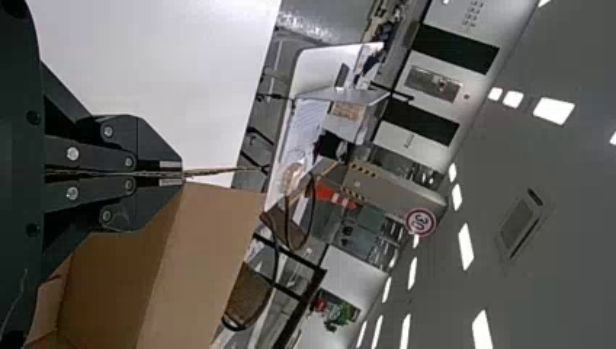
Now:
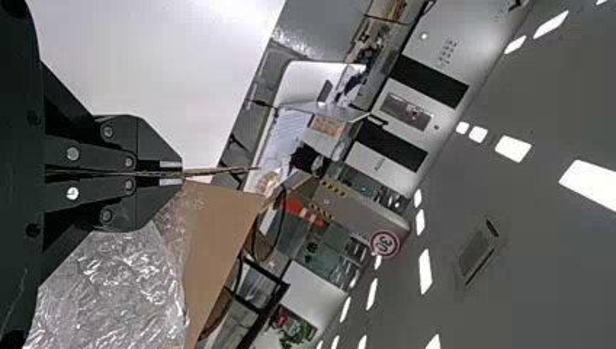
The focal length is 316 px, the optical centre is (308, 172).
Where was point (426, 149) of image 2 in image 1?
[457, 120]
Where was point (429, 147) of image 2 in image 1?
[460, 118]
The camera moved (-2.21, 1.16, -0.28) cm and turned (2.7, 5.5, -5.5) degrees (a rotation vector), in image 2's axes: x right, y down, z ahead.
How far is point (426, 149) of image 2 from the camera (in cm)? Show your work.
Same point in image 1: (457, 120)
Lens distortion: small
With the camera's turn undone = (457, 120) rotated by (-2.7, -5.5, 5.5) degrees = (424, 149)
Parallax in x = 424 − 426 = -2 px, too small to triangulate
Depth ≈ 834.9 cm
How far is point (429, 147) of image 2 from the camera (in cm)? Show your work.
Same point in image 1: (460, 118)
Lens distortion: small
With the camera's turn undone = (460, 118) rotated by (-2.7, -5.5, 5.5) degrees = (427, 148)
Parallax in x = 427 − 429 = -2 px, too small to triangulate
Depth ≈ 832.9 cm
